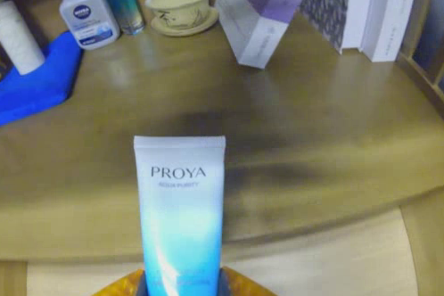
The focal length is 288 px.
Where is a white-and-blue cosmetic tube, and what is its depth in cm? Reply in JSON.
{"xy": [180, 226], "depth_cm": 12.1}
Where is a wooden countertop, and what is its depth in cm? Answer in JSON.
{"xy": [321, 128], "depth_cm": 22.3}
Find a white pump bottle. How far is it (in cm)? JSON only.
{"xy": [10, 27], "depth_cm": 29.1}
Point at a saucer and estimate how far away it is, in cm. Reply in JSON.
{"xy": [186, 32], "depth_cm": 32.4}
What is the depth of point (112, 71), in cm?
32.6
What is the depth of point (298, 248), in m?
0.280
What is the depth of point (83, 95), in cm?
31.1
